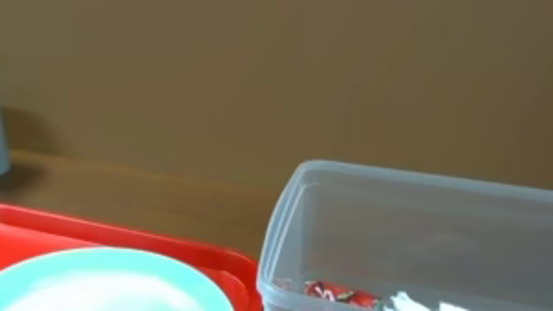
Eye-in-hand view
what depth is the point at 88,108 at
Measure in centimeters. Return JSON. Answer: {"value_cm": 64.8}
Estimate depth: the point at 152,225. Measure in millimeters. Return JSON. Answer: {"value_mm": 534}
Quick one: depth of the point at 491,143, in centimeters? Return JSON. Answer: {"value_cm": 59.0}
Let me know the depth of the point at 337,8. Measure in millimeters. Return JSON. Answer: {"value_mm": 573}
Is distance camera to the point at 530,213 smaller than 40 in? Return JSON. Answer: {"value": true}
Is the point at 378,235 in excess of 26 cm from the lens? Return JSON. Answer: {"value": true}
